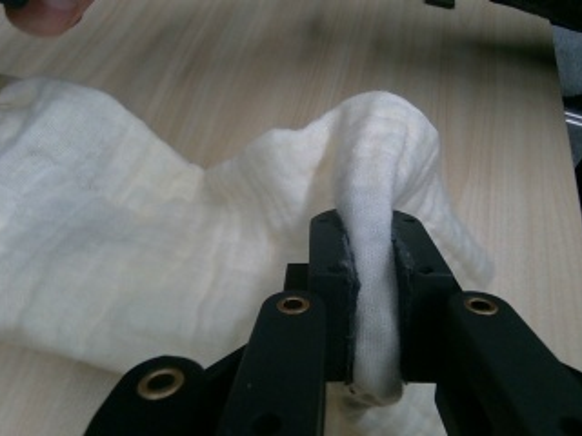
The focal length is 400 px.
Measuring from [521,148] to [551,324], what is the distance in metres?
0.098

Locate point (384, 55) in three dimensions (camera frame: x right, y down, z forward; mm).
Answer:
(57, -99, 234)

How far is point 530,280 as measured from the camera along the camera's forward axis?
0.168 metres

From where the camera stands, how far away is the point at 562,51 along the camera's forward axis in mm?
1322

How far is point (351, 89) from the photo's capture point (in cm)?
21.8

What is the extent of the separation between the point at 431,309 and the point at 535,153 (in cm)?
17.6

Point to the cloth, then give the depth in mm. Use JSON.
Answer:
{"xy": [379, 209], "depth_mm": 100}

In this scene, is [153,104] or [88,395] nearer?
[88,395]

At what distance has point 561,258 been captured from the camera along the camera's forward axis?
174mm

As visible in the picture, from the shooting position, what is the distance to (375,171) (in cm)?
11.1

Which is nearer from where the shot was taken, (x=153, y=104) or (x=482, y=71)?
(x=153, y=104)

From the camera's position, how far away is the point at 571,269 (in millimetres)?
172

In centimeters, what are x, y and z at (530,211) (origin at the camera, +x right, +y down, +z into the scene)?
(11.9, -0.3, 18.6)

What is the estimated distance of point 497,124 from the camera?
214 mm

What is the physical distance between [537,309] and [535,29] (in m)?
0.209

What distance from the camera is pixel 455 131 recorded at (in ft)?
0.683

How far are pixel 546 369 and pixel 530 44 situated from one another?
0.901ft

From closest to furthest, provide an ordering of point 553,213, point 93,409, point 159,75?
point 93,409
point 553,213
point 159,75
